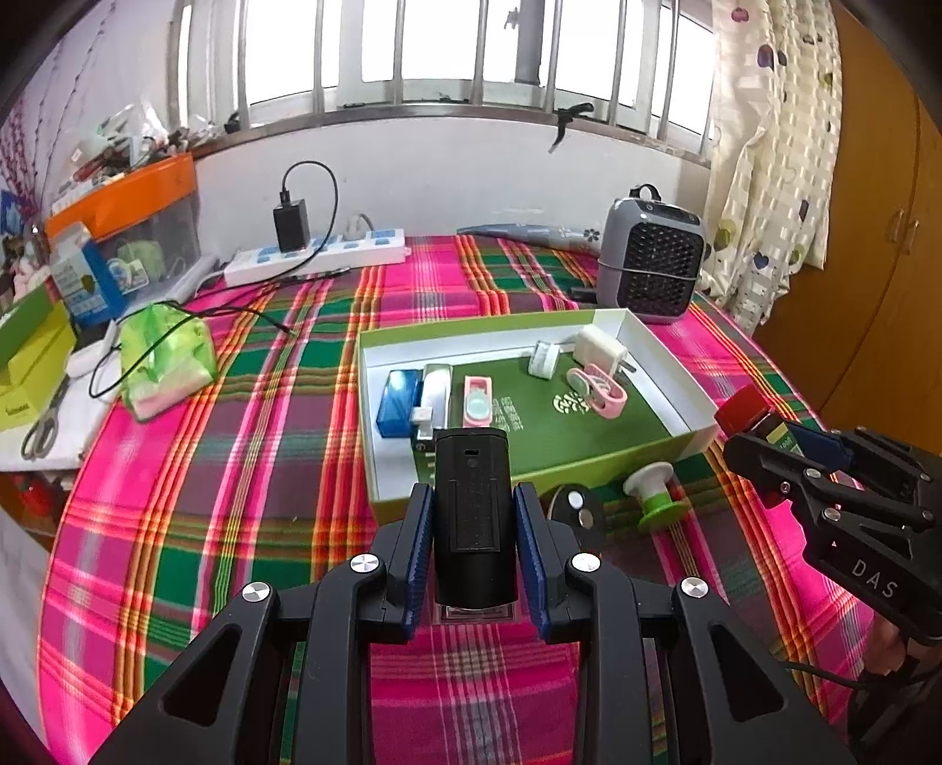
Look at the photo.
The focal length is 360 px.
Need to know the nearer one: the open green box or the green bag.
The open green box.

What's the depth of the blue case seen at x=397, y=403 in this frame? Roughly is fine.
Around 23 centimeters.

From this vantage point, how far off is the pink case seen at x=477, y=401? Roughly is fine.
Around 23 centimeters.

